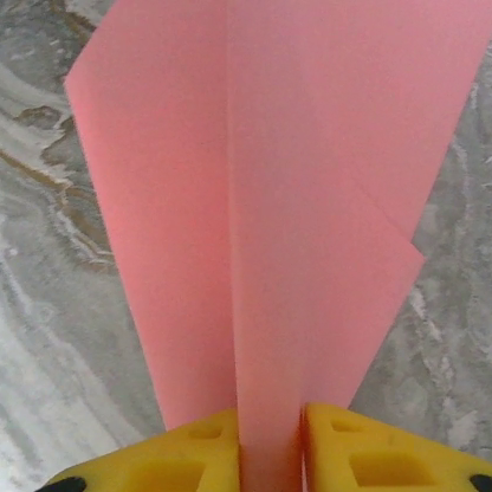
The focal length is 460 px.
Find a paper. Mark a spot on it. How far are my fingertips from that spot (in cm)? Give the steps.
Where the fingertips would meet: at (278, 428), depth ~ 9.3 cm
Paper: at (267, 114), depth ~ 11.8 cm
Forward = object depth - fingertip depth = 11.8 - 9.3 = 2.5 cm
Right of the fingertips ~ -0.3 cm
Down from the fingertips ~ -7.1 cm
Total distance = sqrt(forward**2 + right**2 + down**2) = sqrt(2.5**2 + (-0.3)**2 + (-7.1)**2) = 7.5 cm
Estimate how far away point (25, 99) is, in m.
0.118
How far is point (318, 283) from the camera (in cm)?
11.0
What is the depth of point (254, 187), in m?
0.113
